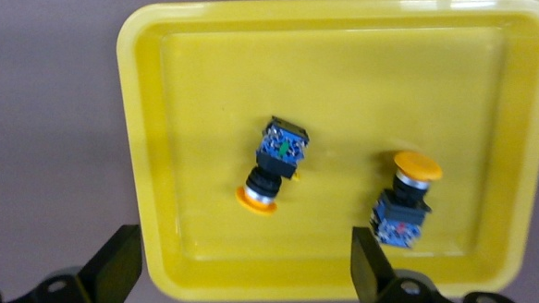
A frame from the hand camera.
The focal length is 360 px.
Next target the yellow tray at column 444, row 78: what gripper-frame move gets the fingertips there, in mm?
157 mm to the right, then 66 mm up, then 144 mm forward.

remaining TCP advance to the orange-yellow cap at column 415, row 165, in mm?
133 mm.

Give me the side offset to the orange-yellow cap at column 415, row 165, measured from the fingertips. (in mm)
131 mm to the right.

